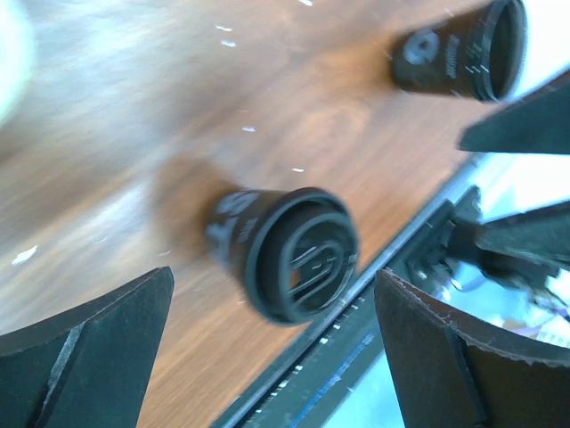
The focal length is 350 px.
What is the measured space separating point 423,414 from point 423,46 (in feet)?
1.082

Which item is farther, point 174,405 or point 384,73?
point 384,73

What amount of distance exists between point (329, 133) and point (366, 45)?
9.8cm

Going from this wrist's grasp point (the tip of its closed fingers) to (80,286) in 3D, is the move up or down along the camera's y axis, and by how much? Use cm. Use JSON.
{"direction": "down", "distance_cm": 2.2}

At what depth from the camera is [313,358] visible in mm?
399

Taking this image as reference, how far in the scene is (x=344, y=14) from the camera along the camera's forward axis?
31.7cm

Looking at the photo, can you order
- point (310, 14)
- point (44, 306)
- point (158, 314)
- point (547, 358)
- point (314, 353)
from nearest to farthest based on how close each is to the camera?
1. point (547, 358)
2. point (158, 314)
3. point (44, 306)
4. point (310, 14)
5. point (314, 353)

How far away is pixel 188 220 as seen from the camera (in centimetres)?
26.7

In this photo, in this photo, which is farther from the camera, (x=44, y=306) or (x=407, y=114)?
(x=407, y=114)

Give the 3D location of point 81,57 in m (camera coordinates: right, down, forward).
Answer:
(-0.123, -0.093, 0.201)

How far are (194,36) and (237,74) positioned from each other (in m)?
0.040

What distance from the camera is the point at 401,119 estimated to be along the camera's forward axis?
406mm

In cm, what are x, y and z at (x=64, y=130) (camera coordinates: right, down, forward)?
(-13.5, -5.1, 20.4)

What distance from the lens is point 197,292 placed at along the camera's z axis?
0.285 m

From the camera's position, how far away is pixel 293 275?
0.668ft

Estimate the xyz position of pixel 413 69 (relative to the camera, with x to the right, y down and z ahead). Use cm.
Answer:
(12.3, -14.7, 34.4)

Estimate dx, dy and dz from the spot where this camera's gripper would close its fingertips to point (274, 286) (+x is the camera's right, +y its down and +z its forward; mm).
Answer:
(-1, 14, 45)

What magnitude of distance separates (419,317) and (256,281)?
118mm

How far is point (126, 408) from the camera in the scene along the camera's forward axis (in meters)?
0.105

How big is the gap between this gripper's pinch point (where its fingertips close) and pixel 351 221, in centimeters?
9.5

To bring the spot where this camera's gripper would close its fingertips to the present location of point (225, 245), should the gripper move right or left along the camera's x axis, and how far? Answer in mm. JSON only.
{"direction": "left", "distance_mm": 34}

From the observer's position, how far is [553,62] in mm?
588

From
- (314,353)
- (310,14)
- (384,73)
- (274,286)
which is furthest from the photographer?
(314,353)

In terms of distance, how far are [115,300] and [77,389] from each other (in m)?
0.026

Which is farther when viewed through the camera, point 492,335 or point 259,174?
point 259,174

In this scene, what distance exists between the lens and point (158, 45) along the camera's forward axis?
226 millimetres
